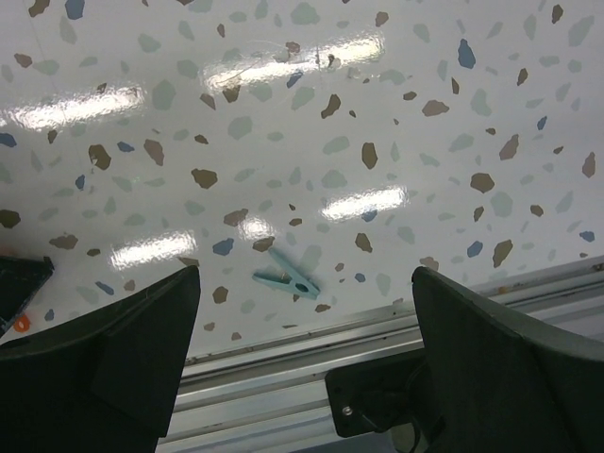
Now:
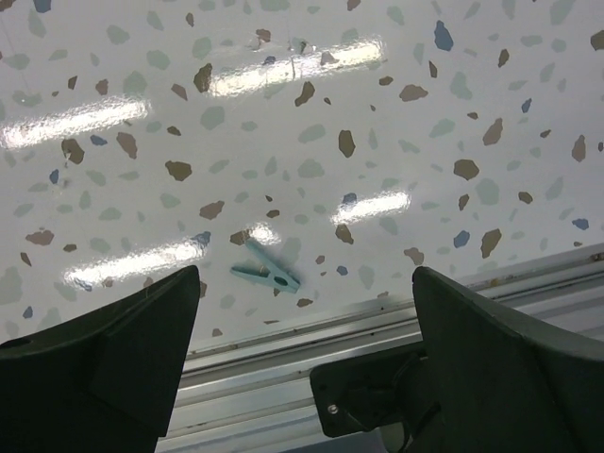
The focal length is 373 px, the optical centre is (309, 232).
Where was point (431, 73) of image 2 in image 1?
[453, 89]
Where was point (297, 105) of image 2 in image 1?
[323, 117]
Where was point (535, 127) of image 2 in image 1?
[549, 144]
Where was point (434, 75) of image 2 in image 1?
[456, 92]
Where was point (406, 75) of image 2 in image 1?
[429, 91]
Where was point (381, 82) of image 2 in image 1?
[405, 97]
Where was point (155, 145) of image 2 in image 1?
[182, 153]
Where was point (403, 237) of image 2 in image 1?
[419, 246]
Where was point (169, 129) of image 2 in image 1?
[196, 138]
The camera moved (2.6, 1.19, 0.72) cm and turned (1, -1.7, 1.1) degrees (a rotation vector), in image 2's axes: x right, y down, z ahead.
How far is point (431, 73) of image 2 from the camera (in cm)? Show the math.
Same point in image 1: (453, 89)
Lens distortion: small
Corrected for the turn = (453, 89) rotated by (-1, 1.7, -1.1) degrees = (462, 92)
Parallax in x = 462 - 431 = 31 px
Pixels from centre = 462 - 309 = 153 px
Depth = (focal length * move right - pixels from centre * move ahead) / parallax = (373 * 2.6 - 153 * 0.72) / 31 = (969.8 - 110.16) / 31 = 859.64 / 31 = 27.7 cm
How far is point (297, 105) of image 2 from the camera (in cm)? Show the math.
Same point in image 1: (323, 117)
Lens distortion: small
Corrected for the turn = (323, 117) rotated by (-1, 1.7, -1.1) degrees = (332, 124)
Parallax in x = 332 - 297 = 35 px
Pixels from centre = 332 - 309 = 23 px
Depth = (focal length * move right - pixels from centre * move ahead) / parallax = (373 * 2.6 - 23 * 0.72) / 35 = (969.8 - 16.56) / 35 = 953.24 / 35 = 27.2 cm
